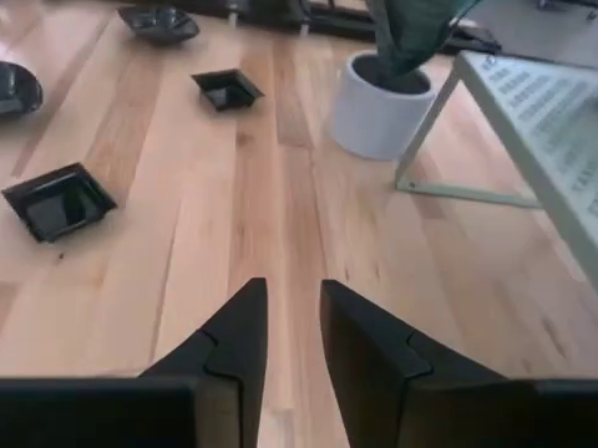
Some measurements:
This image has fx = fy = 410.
What move in the plane at right angles to the fingers makes the tool tip face the white pot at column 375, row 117 head-on in metres?
Answer:
right 0.104 metres, up 0.019 metres
How far forward is the small square black plate at column 60, row 200, measured from the fingertips along where the gripper points in metres?
Answer:
0.204 metres
Tell me how far into the scene the white pot sits, measured from the camera. Give it in metres.
Answer:
0.392 metres
